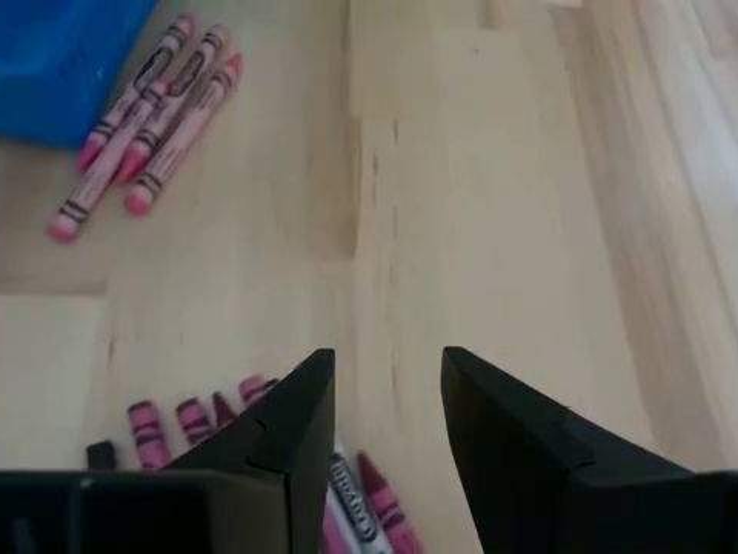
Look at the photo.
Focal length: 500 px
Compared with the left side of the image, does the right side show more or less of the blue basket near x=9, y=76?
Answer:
less
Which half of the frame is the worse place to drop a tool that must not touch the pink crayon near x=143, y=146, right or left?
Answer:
left
